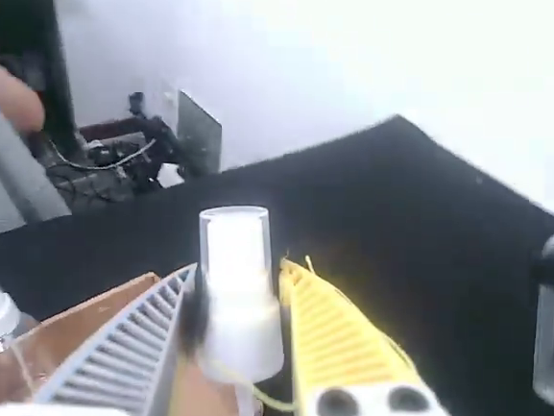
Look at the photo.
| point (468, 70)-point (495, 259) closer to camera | point (495, 259) |
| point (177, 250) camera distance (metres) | 0.49 |
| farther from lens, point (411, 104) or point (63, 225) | point (411, 104) |
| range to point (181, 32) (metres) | 1.29 |
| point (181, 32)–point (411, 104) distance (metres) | 0.81 |
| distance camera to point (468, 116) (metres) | 0.71 |
